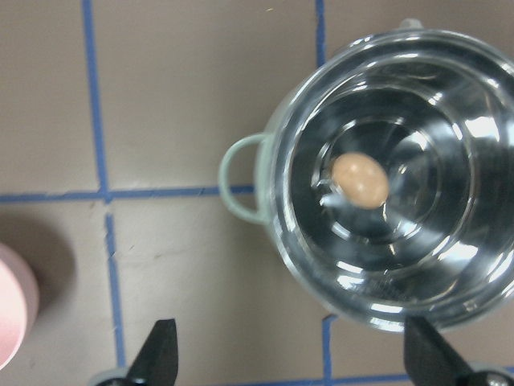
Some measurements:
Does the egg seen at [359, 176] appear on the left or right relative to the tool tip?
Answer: right
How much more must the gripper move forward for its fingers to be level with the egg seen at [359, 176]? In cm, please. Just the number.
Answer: 19
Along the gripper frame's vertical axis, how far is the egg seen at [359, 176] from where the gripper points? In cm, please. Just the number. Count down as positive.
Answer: -5
